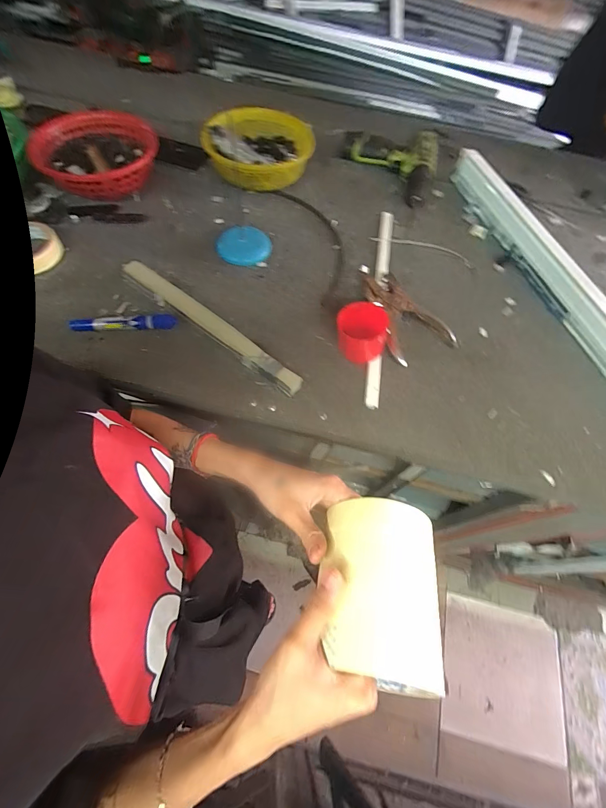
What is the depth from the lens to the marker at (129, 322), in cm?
47.3
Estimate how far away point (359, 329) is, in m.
0.45
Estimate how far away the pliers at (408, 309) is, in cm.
52.5
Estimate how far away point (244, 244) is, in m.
0.56
